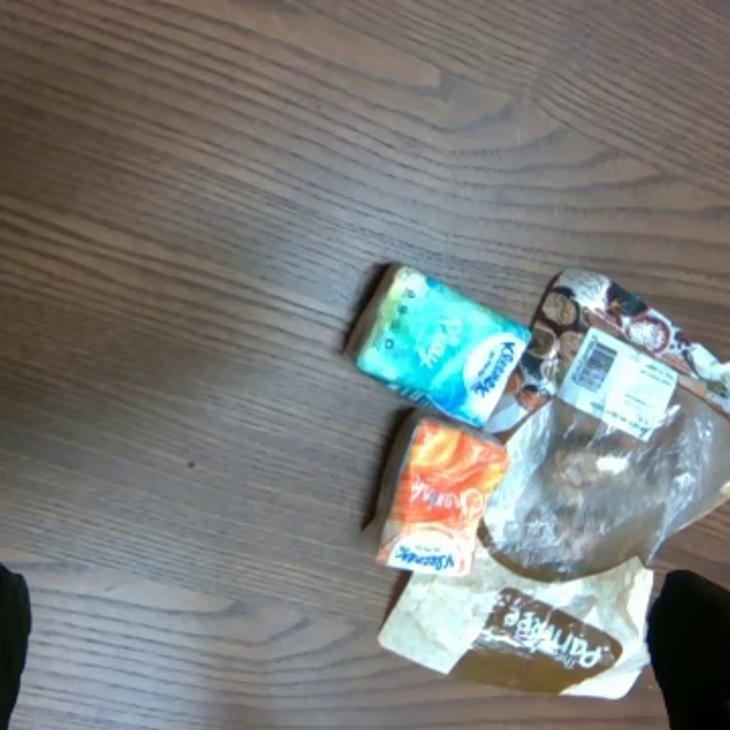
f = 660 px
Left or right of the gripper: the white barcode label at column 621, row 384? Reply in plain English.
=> The white barcode label at column 621, row 384 lies to the gripper's right.
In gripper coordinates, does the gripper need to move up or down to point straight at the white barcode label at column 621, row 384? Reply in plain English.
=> In the tool frame, the vertical direction toward the white barcode label at column 621, row 384 is down.
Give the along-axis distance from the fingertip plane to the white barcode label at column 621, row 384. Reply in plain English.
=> Along the tool axis, the white barcode label at column 621, row 384 sits beyond the tool tip by 219 mm.
